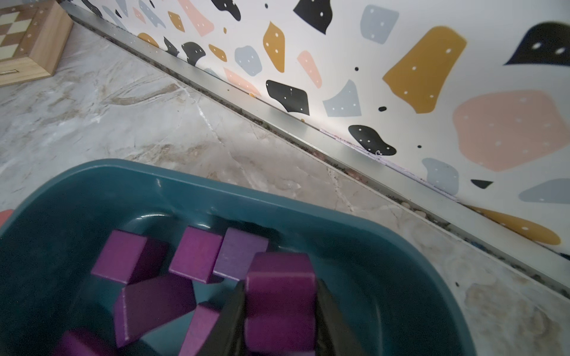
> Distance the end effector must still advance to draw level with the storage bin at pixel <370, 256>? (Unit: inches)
1.1
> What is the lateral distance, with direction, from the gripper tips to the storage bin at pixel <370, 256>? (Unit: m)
0.054 to the right
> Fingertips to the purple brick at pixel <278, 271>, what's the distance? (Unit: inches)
0.7
